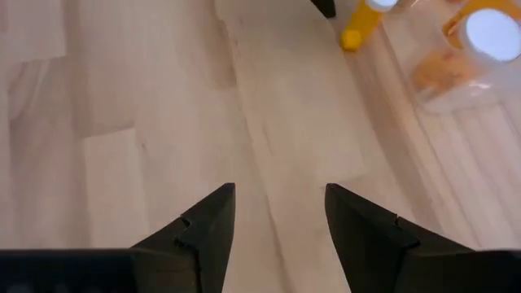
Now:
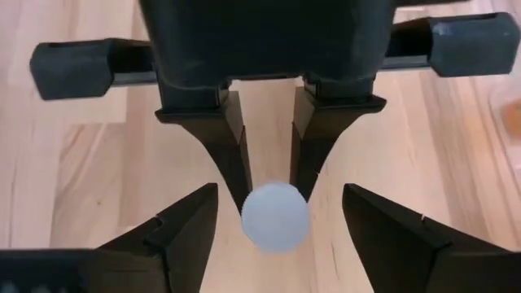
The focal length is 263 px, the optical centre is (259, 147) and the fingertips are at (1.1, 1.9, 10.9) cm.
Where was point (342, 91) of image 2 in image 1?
out of view
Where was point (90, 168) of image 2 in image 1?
[40, 96]
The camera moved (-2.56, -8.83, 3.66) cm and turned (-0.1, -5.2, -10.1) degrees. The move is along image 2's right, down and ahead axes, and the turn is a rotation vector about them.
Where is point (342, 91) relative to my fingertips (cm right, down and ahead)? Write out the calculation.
Same point in image 1: out of view, so can't triangulate
Estimated depth: about 11.5 cm
Right of the camera = (x - centre x) * depth / focal length = (342 - 259) * 11.5 / 263 = 3.6 cm
Down from the camera = (y - centre y) * depth / focal length = (91 - 147) * 11.5 / 263 = -2.4 cm
From the fingertips = (right, down, depth) - fingertips = (3.6, -2.4, 11.5) - (1.1, 1.9, 10.9) = (2.5, -4.3, 0.6) cm
Between the fingers? no
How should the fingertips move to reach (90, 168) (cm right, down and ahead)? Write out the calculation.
Same point in image 1: (40, 96)
Lens distortion: small
Without the rotation = (40, 96) rotated by (0.1, 5.2, 10.1) degrees = (89, 66)
Shift in y = 66 - 168 = -102 px
Pixels from centre = 66 - 147 = -81 px
Depth = (focal length * move down - pixels from centre * move ahead) / shift = (263 * (-8.83) - (-81) * 3.66) / (-102) = (-2322.29 - (-296.46)) / (-102) = -2025.83 / (-102) = 19.9 cm
Right of the camera: about -13.0 cm
Down from the camera: about 1.6 cm
From the fingertips = (right, down, depth) - fingertips = (-13.0, 1.6, 19.9) - (1.1, 1.9, 10.9) = (-14.1, -0.3, 9.0) cm
Between the fingers? no
